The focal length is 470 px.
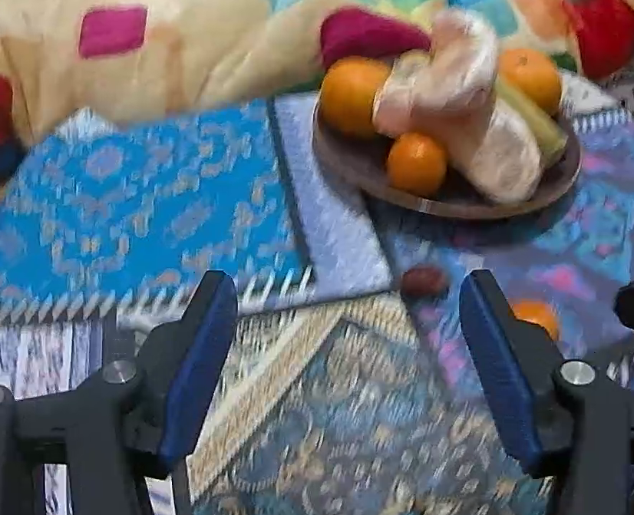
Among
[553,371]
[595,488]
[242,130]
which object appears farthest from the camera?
[242,130]

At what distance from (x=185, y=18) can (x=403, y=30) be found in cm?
26.8

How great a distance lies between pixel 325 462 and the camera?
19.2cm

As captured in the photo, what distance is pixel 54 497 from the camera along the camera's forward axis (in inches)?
6.76

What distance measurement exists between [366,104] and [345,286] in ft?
0.392

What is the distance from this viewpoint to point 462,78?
23.5 centimetres

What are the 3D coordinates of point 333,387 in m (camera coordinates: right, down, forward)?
(0.007, 0.061, 0.217)

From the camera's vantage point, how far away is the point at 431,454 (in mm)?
192

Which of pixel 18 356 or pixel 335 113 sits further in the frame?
pixel 335 113

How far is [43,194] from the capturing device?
0.297 metres

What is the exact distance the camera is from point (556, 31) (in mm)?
560

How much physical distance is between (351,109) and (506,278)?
0.144 metres

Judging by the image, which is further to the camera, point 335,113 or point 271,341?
point 335,113

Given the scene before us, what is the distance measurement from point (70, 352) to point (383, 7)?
0.543 metres

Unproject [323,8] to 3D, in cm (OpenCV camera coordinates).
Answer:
(0.5, -28.1, 48.4)

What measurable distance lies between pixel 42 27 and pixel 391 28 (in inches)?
18.49

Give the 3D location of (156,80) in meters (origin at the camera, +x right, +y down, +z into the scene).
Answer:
(-0.185, -0.193, 0.487)

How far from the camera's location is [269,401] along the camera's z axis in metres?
0.212

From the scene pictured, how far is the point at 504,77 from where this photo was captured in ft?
0.967

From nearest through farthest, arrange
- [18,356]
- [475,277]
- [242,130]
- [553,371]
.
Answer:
[553,371] < [475,277] < [18,356] < [242,130]

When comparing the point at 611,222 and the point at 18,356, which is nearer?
the point at 18,356

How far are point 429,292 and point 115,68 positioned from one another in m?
0.452

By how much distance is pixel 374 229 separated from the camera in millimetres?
279
